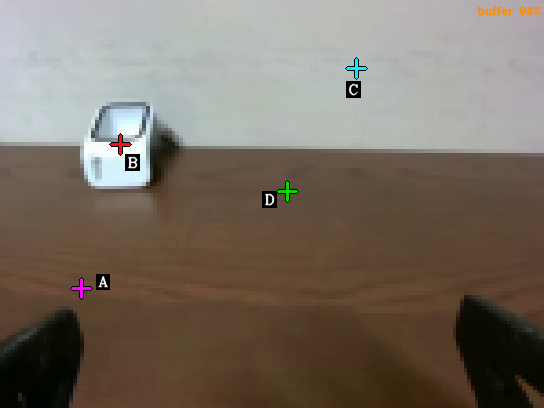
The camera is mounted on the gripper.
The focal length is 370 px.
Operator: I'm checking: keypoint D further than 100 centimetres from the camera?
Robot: No
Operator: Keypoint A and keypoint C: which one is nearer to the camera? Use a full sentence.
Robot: Between keypoint A and keypoint C, the one closer to the camera is keypoint A.
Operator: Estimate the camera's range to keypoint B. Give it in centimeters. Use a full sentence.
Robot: Measured from the camera, keypoint B is 47.0 centimetres away.
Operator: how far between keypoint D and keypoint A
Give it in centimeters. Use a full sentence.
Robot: Measured point to point, keypoint D and keypoint A are 26.5 centimetres apart.
